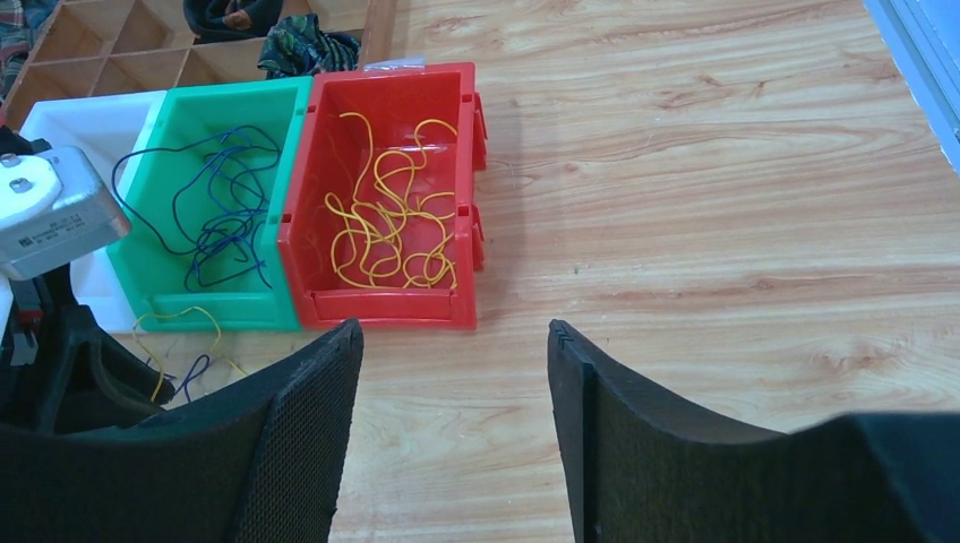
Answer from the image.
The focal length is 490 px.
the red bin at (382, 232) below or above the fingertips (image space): above
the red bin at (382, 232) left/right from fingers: 0.068 m left
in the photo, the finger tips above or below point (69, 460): above
